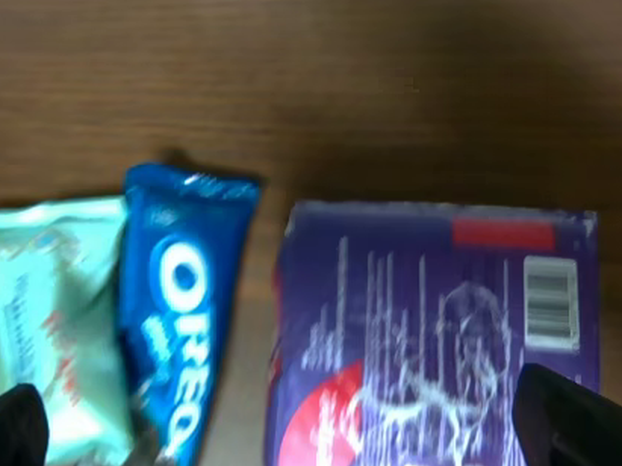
(1) Was the camera aimed too far left to have the blue packet at pixel (x=191, y=208) centred?
A) no
B) yes
Solution: A) no
(2) Which way should the barcode slide to get closer to the centre of the photo, right or left?
A) left
B) right
Solution: A) left
(3) In 'from the camera, the teal packet at pixel (x=44, y=248) is on the ___ of the purple packet at pixel (x=438, y=295)', which option is correct, left or right?
A) left
B) right
Solution: A) left
(4) After img = np.flipud(img), which side of the purple packet at pixel (x=438, y=295) is the teal packet at pixel (x=44, y=248) on, right or left?
A) left
B) right
Solution: A) left
(5) Taking rightward in the camera view as positive, is the sideways position of the barcode minus that of the gripper positive or negative?
A) negative
B) positive
Solution: B) positive
(6) If you push the blue packet at pixel (x=191, y=208) toward the centre of the photo, on which side of it are you, right or left?
A) right
B) left
Solution: B) left
